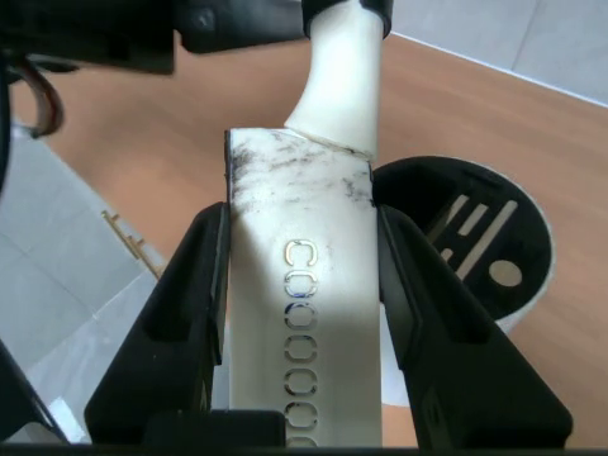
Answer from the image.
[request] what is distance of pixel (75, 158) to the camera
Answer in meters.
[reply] Looking through the camera, pixel (75, 158) is about 0.700 m away.
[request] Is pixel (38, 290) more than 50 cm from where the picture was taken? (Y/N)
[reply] Y.
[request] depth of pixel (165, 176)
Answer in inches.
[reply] The z-distance from the camera to pixel (165, 176) is 25.6 in.
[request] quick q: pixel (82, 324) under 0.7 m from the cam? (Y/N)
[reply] N.
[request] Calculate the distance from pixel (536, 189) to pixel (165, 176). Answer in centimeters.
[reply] From pixel (536, 189) to pixel (165, 176) it is 53.7 cm.
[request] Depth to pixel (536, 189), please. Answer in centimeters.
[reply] In this image, the depth of pixel (536, 189) is roughly 57.7 cm.
